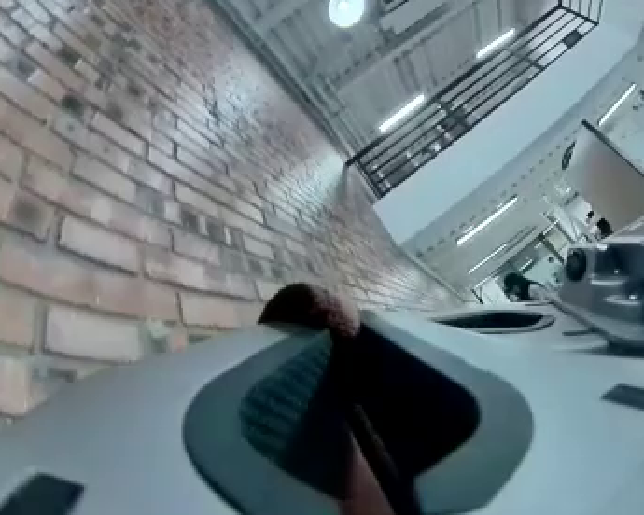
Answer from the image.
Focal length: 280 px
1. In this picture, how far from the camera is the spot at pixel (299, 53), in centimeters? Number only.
387.9
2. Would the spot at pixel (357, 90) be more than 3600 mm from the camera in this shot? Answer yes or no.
Yes.
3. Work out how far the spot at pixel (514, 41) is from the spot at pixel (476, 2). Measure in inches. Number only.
78.5
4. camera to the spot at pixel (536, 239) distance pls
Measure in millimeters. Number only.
5914
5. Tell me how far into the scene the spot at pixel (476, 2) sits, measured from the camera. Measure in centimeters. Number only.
362.1
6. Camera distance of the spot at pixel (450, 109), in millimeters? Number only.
3361
